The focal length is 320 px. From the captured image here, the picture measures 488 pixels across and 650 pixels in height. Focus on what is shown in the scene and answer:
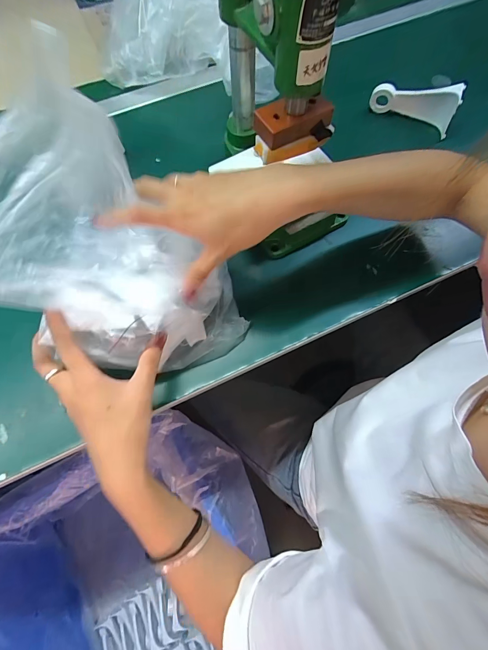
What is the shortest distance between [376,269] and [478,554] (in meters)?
0.295

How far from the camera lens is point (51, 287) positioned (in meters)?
0.257

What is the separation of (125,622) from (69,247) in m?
0.831

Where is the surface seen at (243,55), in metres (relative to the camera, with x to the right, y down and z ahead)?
(0.000, -0.282, 0.335)

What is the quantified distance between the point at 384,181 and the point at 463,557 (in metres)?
0.271

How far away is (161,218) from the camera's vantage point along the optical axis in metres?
0.280

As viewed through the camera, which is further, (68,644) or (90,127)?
(68,644)

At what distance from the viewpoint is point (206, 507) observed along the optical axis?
1.754 ft

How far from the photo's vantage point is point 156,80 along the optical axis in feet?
1.594

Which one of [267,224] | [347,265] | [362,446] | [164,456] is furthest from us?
[164,456]

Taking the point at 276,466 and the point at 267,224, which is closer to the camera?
the point at 267,224

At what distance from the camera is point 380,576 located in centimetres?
19.2

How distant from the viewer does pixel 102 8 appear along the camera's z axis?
589 millimetres

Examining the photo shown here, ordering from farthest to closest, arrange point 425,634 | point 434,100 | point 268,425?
point 268,425, point 434,100, point 425,634

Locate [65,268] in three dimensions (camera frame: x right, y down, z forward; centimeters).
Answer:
(-14.9, -4.8, 26.7)

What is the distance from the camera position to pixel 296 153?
33.4 centimetres

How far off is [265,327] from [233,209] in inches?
5.85

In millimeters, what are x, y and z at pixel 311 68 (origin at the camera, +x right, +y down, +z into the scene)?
(55, -208, 259)

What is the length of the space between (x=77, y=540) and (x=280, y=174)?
94.4 cm

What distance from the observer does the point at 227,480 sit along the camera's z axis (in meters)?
0.573

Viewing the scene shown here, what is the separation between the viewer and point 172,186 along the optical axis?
0.295m

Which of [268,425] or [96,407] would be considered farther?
[268,425]

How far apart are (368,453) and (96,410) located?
9.68 inches
